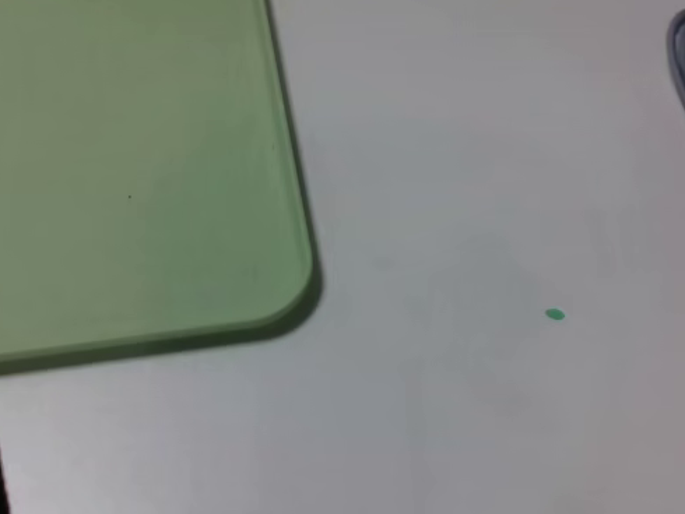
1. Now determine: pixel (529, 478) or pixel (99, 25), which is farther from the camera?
pixel (99, 25)
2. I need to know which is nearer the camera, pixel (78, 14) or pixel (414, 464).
pixel (414, 464)
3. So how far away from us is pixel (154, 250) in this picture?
roughly 407mm
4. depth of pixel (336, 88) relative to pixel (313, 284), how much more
roughly 69mm
